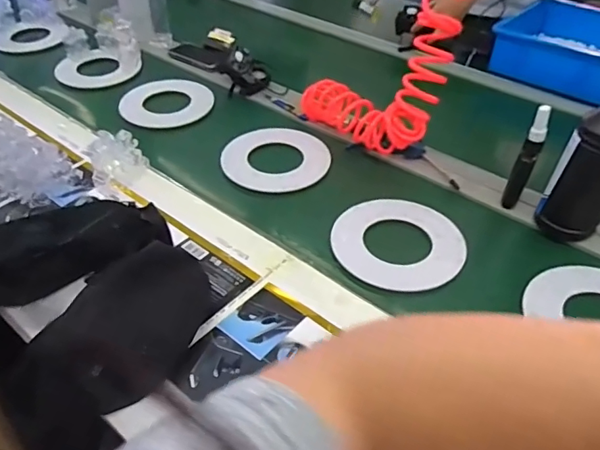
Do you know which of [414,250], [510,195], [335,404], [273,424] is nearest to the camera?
[273,424]

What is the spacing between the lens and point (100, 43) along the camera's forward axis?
1.190 meters

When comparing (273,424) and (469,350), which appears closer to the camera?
(273,424)

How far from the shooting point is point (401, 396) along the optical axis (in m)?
0.235

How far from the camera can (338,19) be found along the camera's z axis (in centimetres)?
186.3

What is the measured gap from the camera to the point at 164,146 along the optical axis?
102.2 cm

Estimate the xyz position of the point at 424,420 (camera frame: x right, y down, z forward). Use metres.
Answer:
(0.061, 0.096, 0.231)

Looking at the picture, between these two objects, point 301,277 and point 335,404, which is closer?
point 335,404

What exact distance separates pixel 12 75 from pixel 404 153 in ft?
3.498

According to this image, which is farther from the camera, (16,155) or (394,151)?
(394,151)

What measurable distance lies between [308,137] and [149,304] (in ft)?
1.558

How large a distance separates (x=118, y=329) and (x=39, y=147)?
418 millimetres

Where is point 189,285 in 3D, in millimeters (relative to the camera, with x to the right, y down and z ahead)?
(-148, 82, 630)

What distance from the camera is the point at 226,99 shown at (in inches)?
41.89

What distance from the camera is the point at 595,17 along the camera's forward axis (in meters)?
1.273

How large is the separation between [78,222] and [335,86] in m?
0.507

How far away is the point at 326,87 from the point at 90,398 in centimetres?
66.3

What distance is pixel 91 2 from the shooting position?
1297 mm

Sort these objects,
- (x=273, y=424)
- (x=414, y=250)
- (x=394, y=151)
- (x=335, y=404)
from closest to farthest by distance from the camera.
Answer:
(x=273, y=424), (x=335, y=404), (x=414, y=250), (x=394, y=151)

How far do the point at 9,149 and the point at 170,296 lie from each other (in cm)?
39.9

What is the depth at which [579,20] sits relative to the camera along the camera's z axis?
4.167ft

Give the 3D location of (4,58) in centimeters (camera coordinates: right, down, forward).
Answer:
(-76.1, -41.8, 126.6)

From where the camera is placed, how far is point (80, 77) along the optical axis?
3.739 feet
